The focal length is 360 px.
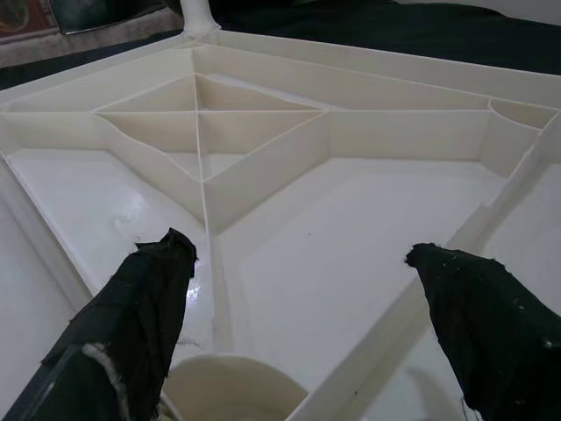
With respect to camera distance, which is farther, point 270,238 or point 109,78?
point 109,78

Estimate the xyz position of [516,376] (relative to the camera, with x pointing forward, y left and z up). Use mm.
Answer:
(63, -41, -30)

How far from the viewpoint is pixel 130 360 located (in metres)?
0.064

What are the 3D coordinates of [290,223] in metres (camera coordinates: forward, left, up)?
(0.204, -0.003, -0.008)

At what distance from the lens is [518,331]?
0.063 meters

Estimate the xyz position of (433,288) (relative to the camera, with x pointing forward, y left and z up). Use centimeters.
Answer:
(9.1, -3.8, -2.0)

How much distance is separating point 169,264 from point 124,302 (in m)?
0.020

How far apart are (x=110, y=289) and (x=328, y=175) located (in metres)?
0.183

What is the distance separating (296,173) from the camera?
9.16 inches

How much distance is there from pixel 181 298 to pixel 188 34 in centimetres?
43.4

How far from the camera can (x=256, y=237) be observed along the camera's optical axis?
0.197m

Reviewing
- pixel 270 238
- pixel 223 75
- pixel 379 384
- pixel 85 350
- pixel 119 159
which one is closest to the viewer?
pixel 85 350

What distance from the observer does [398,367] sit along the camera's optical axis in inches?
5.12

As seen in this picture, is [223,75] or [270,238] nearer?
[270,238]

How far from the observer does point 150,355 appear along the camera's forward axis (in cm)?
7.2

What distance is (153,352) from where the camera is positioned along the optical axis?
73mm

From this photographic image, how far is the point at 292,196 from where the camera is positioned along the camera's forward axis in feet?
0.730

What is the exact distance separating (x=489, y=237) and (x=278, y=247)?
0.345 feet

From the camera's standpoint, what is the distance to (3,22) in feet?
2.425

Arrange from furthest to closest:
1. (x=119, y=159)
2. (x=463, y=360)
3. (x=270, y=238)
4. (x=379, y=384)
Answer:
(x=119, y=159) > (x=270, y=238) > (x=379, y=384) > (x=463, y=360)

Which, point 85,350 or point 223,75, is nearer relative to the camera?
point 85,350

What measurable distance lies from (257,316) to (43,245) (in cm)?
12.8

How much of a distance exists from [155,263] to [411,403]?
0.100 meters
